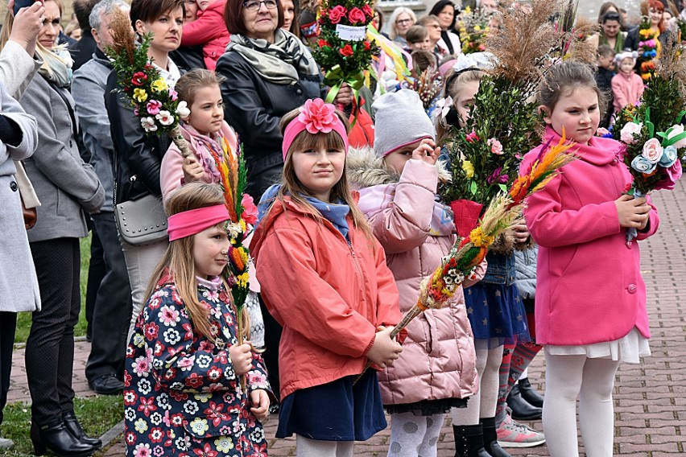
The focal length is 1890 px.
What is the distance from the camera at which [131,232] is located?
405 inches

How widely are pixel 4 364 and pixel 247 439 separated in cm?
246

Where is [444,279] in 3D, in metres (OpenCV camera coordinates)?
(0.39, 0.20, 7.26)

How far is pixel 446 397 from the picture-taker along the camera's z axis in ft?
27.8

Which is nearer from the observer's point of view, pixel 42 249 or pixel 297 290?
pixel 297 290

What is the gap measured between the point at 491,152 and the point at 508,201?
1220mm

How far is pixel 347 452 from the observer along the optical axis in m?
8.05

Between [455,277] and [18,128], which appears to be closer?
[455,277]

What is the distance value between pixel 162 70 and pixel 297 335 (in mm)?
3083

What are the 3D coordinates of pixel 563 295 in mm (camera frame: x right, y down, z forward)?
(1054, 322, 9047)

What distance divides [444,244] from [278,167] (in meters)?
2.87

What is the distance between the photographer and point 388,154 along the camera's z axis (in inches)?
360

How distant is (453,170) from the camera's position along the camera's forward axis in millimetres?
8514

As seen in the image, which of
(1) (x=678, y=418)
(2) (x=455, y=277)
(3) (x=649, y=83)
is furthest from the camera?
(1) (x=678, y=418)

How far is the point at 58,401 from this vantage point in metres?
10.1

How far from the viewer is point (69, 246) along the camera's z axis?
1033 cm

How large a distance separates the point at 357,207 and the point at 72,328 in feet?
8.77

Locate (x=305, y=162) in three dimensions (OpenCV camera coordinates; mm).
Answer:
(-158, -281, 7996)

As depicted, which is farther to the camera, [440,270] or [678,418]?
[678,418]

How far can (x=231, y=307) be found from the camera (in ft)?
25.7

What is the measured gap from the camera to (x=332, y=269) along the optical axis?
25.5ft

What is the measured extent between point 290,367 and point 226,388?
17.8 inches

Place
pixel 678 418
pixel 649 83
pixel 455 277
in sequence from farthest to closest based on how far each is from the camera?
pixel 678 418
pixel 649 83
pixel 455 277
